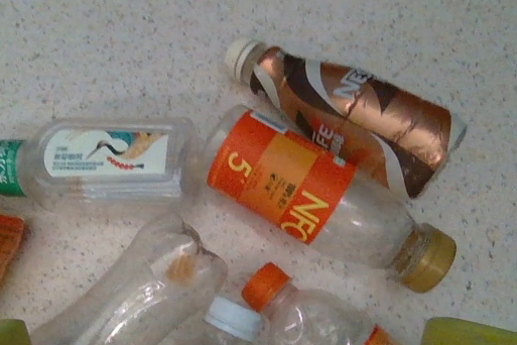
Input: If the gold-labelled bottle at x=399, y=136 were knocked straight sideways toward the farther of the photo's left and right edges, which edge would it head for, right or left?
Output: left
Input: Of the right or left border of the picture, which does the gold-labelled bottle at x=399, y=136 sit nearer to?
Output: right
